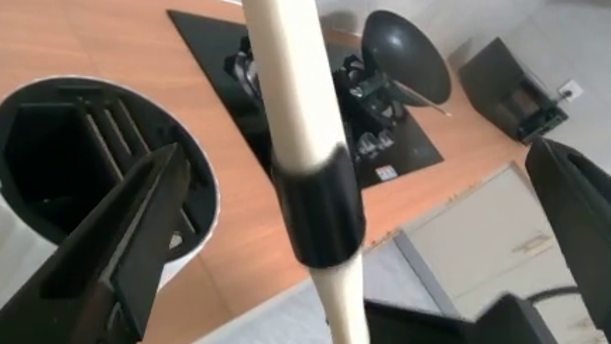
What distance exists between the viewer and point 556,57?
163.8 centimetres

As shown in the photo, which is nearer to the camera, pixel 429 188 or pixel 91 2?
pixel 91 2

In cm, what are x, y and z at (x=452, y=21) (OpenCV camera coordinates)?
(48.3, -49.5, 149.9)

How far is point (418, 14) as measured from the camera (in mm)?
1363

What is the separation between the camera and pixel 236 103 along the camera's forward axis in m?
0.76

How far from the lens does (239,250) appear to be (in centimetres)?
57.4

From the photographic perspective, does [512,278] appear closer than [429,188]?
No

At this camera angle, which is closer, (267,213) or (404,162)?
(267,213)

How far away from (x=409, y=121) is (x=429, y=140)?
7.7 centimetres

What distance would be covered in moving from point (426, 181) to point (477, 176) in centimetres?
30.4

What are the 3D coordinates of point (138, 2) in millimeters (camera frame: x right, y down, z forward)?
(-266, -272, 749)

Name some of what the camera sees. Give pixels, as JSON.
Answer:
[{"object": "black band", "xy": [321, 205]}]

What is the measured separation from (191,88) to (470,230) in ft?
5.00

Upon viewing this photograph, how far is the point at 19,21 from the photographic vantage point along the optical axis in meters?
0.55

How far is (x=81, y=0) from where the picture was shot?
2.148 feet

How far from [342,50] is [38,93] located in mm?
930

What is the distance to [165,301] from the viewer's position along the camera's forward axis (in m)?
0.46

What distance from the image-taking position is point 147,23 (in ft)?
2.39
